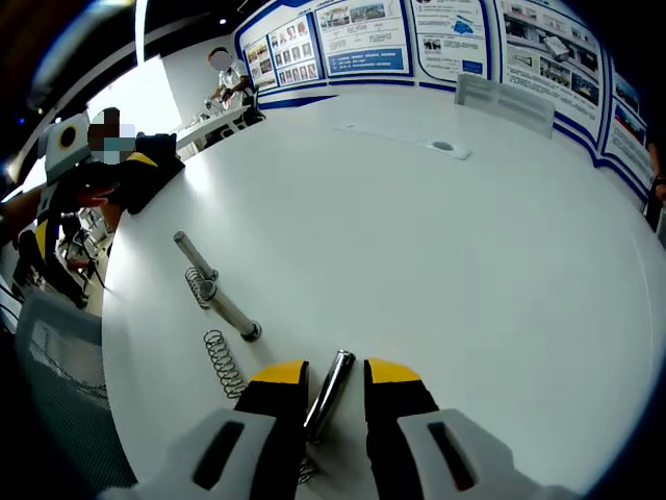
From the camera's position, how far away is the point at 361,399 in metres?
0.107

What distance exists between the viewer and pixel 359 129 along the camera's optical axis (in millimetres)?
404

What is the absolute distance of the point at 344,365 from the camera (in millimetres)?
115

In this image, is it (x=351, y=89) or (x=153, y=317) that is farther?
(x=351, y=89)

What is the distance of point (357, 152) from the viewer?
31.8cm

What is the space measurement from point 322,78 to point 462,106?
239.1cm

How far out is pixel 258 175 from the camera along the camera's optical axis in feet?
1.051

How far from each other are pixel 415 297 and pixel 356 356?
0.190 ft

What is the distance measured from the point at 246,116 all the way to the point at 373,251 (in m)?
2.438

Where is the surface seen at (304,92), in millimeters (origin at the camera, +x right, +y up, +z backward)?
(-469, 2392, -2491)

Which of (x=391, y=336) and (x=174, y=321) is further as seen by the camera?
(x=174, y=321)

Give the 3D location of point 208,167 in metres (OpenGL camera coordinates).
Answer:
(-0.305, 0.216, -0.428)

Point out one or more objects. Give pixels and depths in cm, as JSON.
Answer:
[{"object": "spring", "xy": [221, 359], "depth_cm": 13.2}]

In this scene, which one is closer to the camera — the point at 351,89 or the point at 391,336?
the point at 391,336

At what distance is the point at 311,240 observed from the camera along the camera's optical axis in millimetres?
199

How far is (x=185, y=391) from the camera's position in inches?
4.51

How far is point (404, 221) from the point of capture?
0.648ft

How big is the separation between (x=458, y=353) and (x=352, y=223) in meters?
0.145
